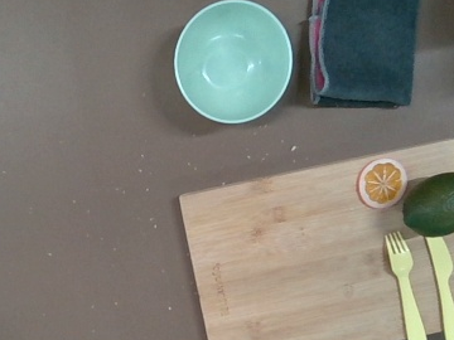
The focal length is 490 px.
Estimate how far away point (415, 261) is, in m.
0.58
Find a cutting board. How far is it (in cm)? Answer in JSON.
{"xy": [295, 281], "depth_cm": 58.7}
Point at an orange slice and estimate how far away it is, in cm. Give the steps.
Pixel: (382, 179)
Opposite edges: (357, 183), (406, 183)
Size in the image = 406 - 357 = 49 px
Real size ≈ 5.7 cm
Depth = focal length · real size / size in the image = 490 · 5.7 / 49 = 57.0 cm
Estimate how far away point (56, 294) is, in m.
0.60
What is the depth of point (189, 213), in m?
0.57
